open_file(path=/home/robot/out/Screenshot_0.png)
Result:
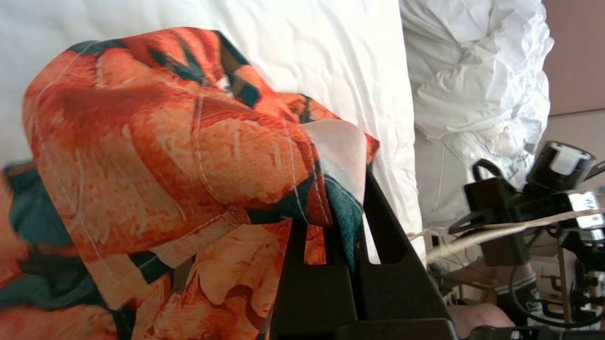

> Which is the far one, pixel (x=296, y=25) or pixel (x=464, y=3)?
pixel (x=464, y=3)
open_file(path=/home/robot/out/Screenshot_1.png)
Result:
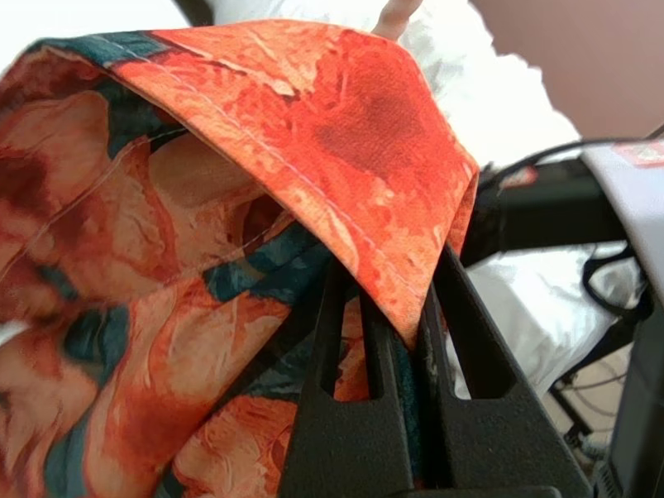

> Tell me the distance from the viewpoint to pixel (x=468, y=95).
116.3 centimetres
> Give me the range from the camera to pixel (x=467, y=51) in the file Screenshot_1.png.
120.5 centimetres
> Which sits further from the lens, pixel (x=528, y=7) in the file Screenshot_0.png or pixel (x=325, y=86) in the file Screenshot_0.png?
pixel (x=528, y=7) in the file Screenshot_0.png
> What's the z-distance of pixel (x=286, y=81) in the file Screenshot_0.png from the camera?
44.5 centimetres
